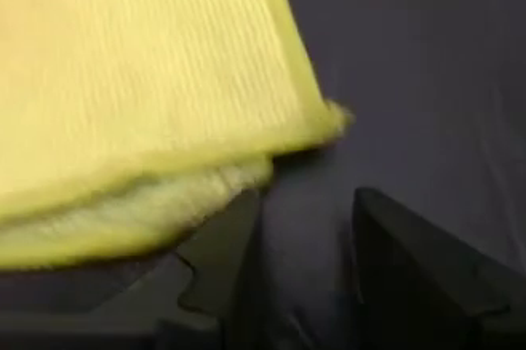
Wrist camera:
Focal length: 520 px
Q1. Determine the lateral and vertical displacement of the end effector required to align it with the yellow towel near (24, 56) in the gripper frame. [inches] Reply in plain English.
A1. Shift 2.8in left and 1.0in up.

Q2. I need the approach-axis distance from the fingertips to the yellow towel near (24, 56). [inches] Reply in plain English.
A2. About 1.4in along the axis.

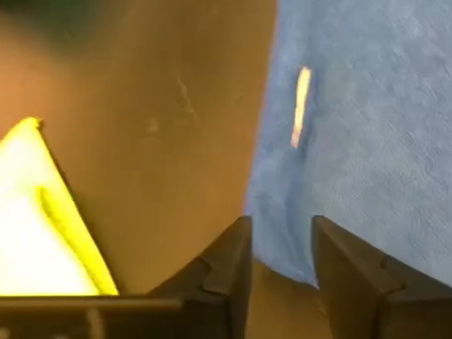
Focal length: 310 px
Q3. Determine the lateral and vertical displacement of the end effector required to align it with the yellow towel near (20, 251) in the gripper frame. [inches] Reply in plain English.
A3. Shift 5.4in left and 1.5in down.

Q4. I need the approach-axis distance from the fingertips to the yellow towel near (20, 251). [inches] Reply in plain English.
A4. About 1.8in along the axis.

